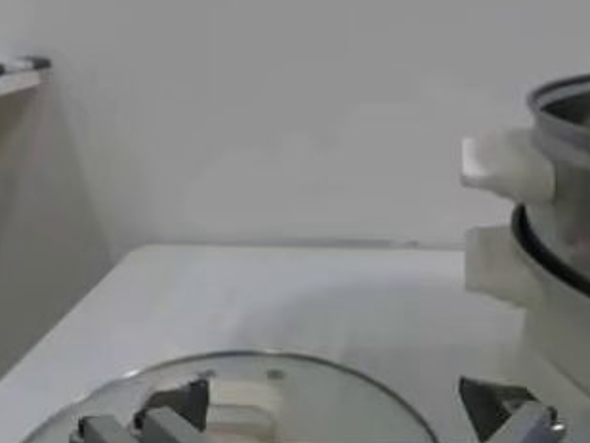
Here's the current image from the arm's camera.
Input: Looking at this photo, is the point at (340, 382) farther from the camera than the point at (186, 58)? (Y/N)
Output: N
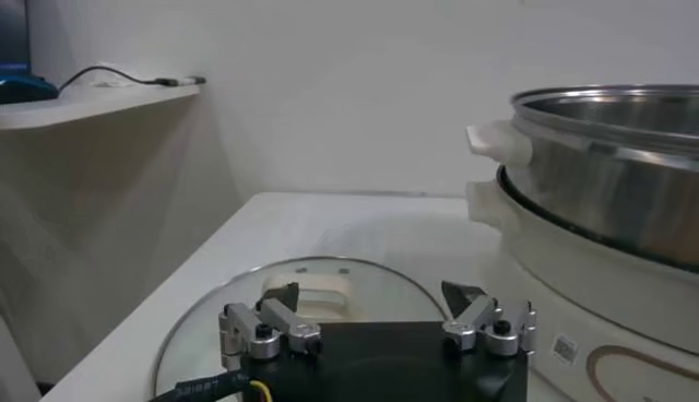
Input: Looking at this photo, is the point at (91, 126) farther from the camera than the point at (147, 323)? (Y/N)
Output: Y
